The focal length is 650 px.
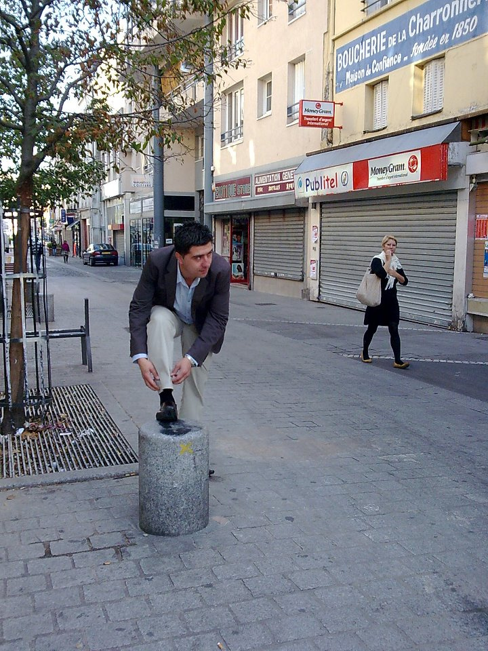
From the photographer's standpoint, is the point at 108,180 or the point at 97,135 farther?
the point at 108,180

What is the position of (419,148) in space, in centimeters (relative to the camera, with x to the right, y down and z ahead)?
(333, -336, 1236)

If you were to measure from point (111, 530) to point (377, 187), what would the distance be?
1156cm

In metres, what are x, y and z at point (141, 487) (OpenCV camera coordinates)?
(-0.60, 0.95, 3.82)

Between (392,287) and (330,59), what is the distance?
1003 cm

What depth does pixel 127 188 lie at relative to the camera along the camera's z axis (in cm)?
3953

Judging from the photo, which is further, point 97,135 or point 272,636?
point 97,135

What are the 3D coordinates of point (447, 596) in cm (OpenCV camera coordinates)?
(101, 134, 321)

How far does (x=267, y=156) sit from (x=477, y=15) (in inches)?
382

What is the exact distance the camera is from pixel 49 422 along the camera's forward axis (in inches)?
234

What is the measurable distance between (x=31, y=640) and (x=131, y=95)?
5.51 meters

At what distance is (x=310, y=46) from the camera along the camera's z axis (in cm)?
1775

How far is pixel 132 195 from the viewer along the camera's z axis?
40125 millimetres

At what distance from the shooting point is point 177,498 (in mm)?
3754

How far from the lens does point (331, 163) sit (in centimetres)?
1590

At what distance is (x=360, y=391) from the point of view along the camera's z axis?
7.62 metres

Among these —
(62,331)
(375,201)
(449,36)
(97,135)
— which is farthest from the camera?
(375,201)

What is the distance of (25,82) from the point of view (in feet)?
23.6

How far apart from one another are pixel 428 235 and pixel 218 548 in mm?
10726

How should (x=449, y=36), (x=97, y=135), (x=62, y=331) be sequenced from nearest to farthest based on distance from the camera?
(x=97, y=135) → (x=62, y=331) → (x=449, y=36)

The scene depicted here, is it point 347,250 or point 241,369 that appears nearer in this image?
point 241,369

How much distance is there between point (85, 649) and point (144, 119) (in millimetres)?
5231

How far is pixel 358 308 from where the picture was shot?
52.7 feet
